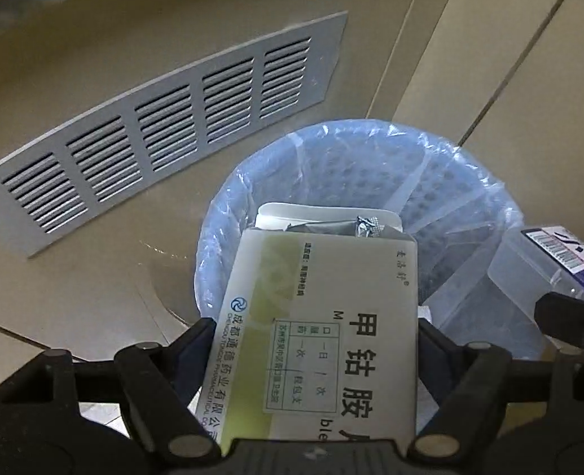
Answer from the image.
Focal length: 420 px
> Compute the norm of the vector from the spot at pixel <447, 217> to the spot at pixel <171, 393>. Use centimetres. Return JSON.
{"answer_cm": 30.1}
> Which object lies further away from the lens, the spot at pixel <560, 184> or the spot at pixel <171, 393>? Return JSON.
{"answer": "spot at pixel <560, 184>"}
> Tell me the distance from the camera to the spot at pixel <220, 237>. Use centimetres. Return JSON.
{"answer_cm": 26.1}
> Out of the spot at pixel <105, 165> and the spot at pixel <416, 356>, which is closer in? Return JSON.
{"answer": "spot at pixel <416, 356>"}
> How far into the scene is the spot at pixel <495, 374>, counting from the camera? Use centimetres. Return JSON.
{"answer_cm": 8.2}
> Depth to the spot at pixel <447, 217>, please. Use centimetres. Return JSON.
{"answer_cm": 33.4}
